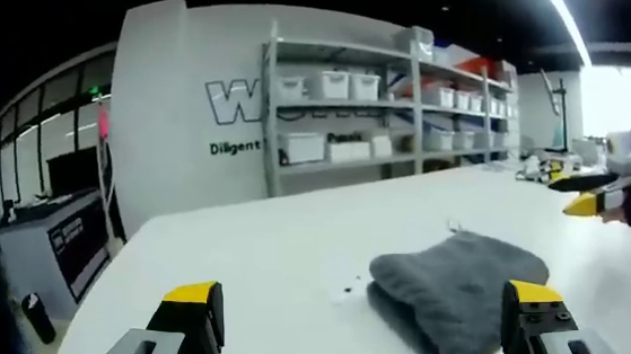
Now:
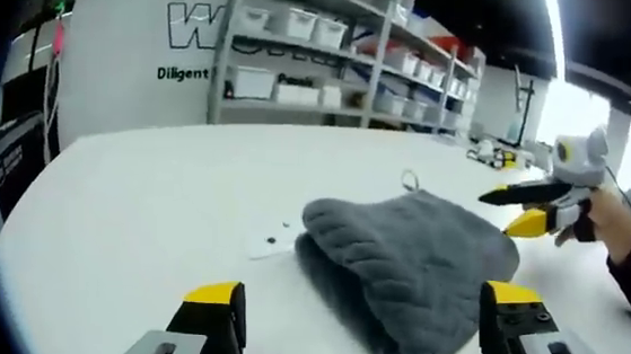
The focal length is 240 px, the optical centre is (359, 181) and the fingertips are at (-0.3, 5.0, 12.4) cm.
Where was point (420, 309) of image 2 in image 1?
[455, 323]
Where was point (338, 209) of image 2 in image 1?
[392, 261]
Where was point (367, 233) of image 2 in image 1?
[415, 275]
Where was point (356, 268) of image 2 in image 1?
[409, 300]
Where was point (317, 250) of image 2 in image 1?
[383, 292]
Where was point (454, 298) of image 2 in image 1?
[484, 313]
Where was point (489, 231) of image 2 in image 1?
[520, 255]
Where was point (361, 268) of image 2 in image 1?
[413, 300]
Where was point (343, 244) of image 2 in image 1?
[399, 285]
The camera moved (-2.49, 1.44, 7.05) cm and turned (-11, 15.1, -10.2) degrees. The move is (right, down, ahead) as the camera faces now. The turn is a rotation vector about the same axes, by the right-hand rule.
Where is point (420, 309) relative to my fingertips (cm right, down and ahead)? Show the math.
In image 1: (455, 323)
Lens distortion: too large to triangulate
Depth by eye ≈ 12.7 cm
Right of the camera ≈ 3.7 cm
Down from the camera ≈ 7.8 cm
From the fingertips = (right, down, depth) − fingertips = (3.7, 7.8, 12.7) − (-0.3, 5.0, 12.4) = (4.0, 2.8, 0.3) cm
Would closing now pinch that exact spot? no
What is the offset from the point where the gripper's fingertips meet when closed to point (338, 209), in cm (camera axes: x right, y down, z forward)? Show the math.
In image 1: (392, 261)
Lens distortion: too large to triangulate
Depth by eye ≈ 20.1 cm
Right of the camera = (x − centre x) × depth / focal length = (338 − 359) × 20.1 / 240 = -1.8 cm
Down from the camera = (y − centre y) × depth / focal length = (209 − 181) × 20.1 / 240 = 2.3 cm
From the fingertips = (right, down, depth) − fingertips = (-1.8, 2.3, 20.1) − (-0.3, 5.0, 12.4) = (-1.5, -2.7, 7.7) cm
Would closing now pinch that exact spot? no
